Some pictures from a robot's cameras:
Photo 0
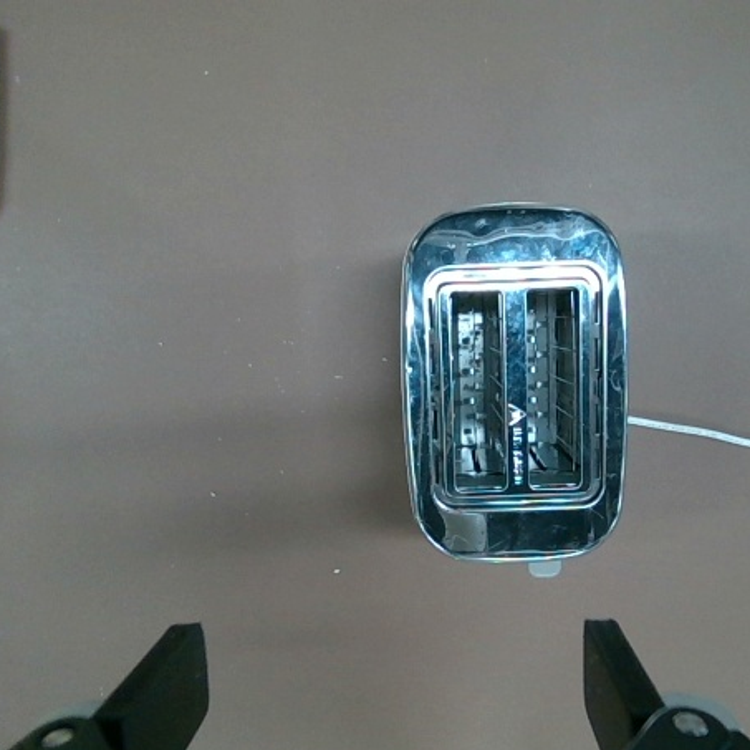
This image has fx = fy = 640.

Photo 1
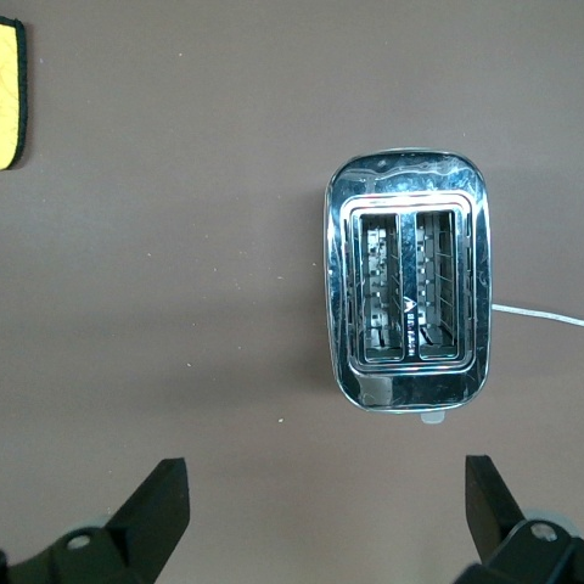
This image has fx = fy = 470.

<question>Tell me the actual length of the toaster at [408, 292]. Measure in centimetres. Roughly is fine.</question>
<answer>25 centimeters</answer>
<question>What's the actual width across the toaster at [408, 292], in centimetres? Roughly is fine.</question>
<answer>15 centimeters</answer>
